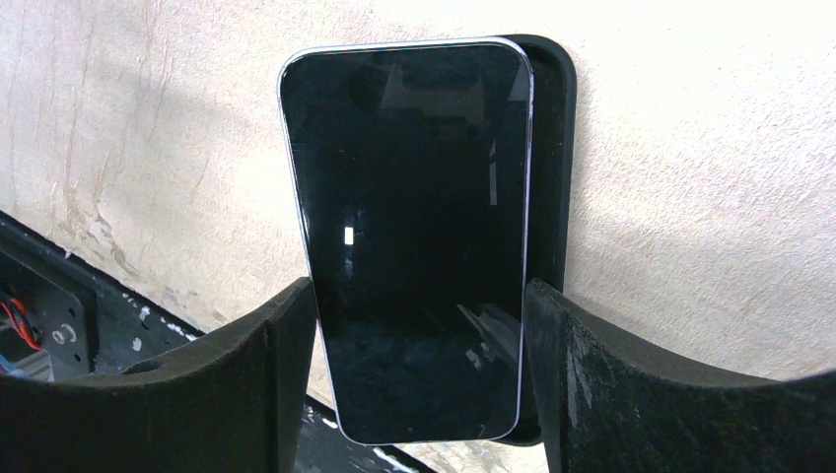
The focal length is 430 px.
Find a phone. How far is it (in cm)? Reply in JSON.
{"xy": [414, 227], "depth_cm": 13.5}
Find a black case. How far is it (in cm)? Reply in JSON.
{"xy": [555, 148], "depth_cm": 13.0}
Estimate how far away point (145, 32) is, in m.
0.178
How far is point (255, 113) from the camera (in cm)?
17.2
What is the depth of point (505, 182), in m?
0.129
